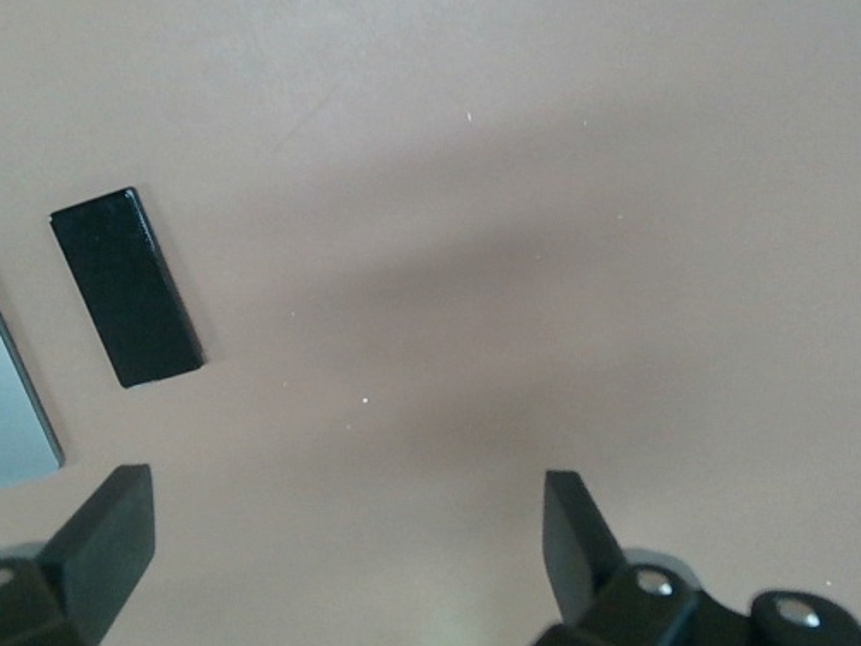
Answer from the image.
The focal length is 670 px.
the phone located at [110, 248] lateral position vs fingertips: 21.6 cm left
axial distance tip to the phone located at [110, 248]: 37.1 cm
